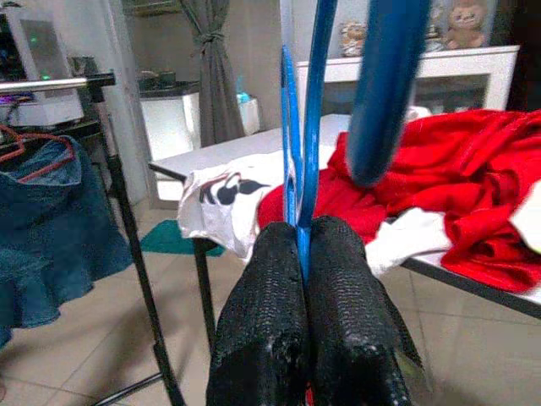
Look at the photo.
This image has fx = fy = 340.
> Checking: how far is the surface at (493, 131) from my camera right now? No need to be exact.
0.40 meters or so.
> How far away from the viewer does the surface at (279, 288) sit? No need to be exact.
0.06 meters, roughly.
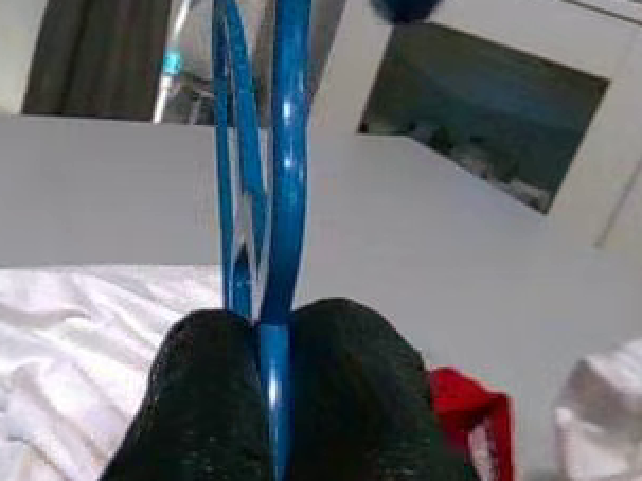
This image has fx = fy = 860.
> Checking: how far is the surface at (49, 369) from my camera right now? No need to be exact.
0.33 meters or so.
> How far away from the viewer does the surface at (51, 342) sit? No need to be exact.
0.34 meters, roughly.
